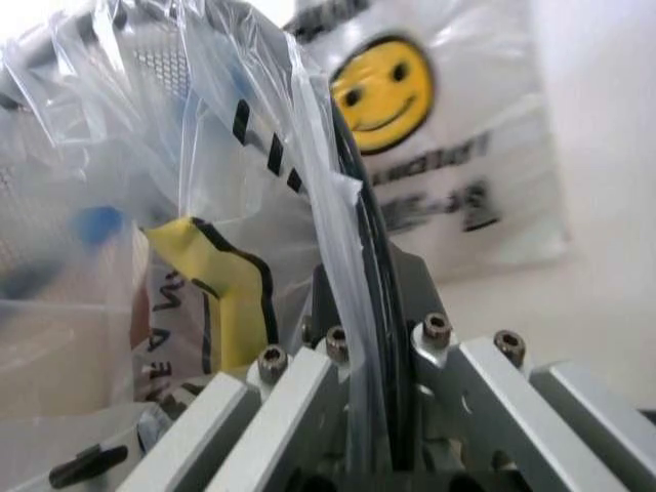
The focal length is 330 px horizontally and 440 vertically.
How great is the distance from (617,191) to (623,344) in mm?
138

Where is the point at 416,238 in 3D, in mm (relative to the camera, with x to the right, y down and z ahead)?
(112, -9, 407)

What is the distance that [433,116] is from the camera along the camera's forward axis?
0.343 metres

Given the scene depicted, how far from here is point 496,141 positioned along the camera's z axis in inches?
12.89

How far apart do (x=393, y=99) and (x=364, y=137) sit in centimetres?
4.4

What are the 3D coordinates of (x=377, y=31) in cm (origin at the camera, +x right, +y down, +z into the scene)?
(5.5, -16.8, 34.3)

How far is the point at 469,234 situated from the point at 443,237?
1.16 inches

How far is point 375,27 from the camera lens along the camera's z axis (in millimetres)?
343

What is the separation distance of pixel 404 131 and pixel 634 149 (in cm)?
20.4

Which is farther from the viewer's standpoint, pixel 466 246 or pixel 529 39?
pixel 466 246

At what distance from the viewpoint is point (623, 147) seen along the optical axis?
0.298 metres

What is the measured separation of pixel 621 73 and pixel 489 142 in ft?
0.350

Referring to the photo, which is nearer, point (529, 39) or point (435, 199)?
point (529, 39)

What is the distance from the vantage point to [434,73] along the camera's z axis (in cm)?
32.9

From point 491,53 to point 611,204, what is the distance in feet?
0.528

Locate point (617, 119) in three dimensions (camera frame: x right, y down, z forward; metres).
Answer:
(0.260, -0.086, 0.293)

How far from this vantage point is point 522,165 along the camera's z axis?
328 mm

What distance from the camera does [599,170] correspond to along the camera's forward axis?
0.312 meters

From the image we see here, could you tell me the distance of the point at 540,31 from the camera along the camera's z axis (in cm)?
29.3

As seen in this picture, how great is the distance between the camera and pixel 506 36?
297mm
